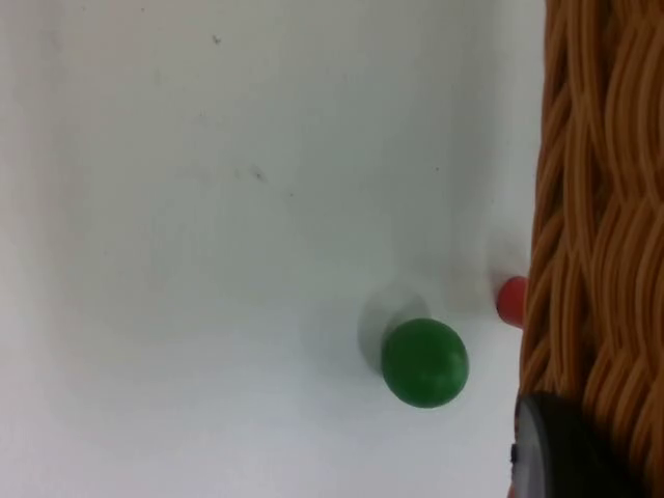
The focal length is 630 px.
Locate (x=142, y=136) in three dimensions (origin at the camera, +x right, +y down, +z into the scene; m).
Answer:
(-0.080, -0.052, 0.266)

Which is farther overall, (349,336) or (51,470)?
(349,336)

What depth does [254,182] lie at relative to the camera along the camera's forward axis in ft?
0.948

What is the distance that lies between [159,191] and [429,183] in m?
0.136

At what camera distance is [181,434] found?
0.949 ft

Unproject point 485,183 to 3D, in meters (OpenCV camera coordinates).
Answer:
(0.080, -0.042, 0.344)

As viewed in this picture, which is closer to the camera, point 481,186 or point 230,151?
point 230,151

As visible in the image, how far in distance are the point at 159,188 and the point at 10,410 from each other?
0.352 feet

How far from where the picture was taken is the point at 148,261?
10.76 inches

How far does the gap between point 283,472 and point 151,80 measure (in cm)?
19.2

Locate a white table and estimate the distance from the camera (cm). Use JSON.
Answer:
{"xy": [208, 208], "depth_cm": 28.1}

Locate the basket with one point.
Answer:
(597, 208)

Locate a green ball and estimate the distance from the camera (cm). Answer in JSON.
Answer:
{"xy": [425, 361], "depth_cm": 30.3}

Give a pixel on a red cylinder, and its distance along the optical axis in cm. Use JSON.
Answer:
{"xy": [510, 301], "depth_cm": 35.0}

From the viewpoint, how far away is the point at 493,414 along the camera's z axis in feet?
0.365

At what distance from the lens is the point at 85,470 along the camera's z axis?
0.896 feet

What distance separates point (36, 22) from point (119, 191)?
0.070 m

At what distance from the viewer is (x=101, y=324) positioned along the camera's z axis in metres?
0.268

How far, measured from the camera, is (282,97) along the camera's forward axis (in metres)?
0.289

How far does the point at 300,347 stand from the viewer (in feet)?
1.015

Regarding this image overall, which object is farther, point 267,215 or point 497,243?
point 497,243
